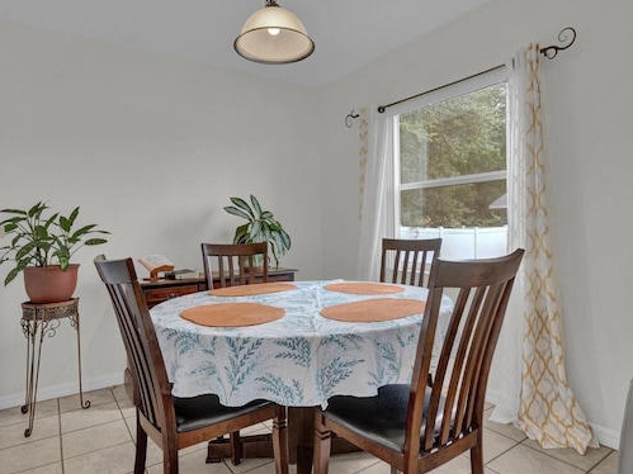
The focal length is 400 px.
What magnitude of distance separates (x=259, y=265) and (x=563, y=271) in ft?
6.62

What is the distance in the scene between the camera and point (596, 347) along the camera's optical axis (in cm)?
201

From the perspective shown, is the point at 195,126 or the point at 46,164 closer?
the point at 46,164

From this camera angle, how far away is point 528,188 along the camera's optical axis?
214cm

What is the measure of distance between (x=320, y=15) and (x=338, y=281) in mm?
1740

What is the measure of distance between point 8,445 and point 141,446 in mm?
1168

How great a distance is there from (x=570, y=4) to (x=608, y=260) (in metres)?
1.33

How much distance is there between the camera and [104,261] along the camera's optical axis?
1176 mm

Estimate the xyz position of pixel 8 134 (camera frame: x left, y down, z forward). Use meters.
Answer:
(1.97, -0.65, 2.57)

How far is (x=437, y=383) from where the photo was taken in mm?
1121

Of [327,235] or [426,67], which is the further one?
[327,235]

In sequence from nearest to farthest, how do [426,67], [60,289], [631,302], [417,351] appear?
[417,351] → [631,302] → [60,289] → [426,67]

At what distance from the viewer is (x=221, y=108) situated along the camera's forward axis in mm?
3393

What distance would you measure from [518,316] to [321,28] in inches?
88.2

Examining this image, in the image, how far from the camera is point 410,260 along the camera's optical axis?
320 cm

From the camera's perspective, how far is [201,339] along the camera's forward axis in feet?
4.08

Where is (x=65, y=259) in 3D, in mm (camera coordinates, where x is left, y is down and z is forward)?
(1418, 127, 2252)

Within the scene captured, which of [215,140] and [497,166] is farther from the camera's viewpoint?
[215,140]

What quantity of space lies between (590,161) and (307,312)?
1.64m

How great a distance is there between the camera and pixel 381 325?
1.27 m

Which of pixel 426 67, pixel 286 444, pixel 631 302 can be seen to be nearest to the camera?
pixel 286 444

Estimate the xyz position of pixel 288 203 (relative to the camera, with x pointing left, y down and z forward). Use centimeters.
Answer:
(26, -31, 376)

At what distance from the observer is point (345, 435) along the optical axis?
1268mm
